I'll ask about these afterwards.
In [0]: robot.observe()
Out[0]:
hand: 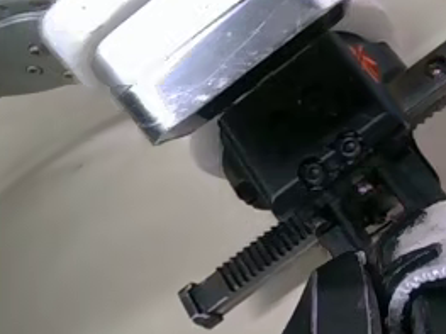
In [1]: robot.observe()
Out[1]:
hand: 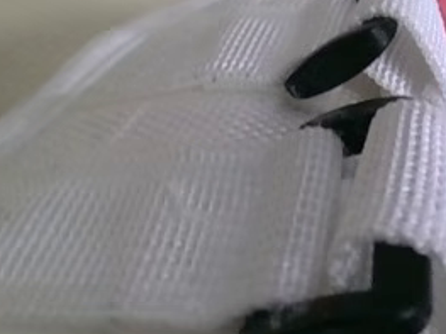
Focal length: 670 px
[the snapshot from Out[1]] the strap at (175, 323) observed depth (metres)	0.062
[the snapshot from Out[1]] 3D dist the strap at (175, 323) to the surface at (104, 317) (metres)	0.007
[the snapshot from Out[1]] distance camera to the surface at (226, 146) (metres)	0.082
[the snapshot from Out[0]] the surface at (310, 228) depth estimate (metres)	0.158
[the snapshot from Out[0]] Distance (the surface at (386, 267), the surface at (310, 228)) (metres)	0.075
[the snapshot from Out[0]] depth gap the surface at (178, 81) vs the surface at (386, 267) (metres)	0.032
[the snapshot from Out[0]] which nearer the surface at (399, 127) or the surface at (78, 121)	surface at (399, 127)
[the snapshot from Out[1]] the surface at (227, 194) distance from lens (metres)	0.074
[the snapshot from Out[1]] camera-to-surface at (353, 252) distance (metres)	0.058
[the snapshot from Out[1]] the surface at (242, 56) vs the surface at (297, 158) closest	surface at (297, 158)
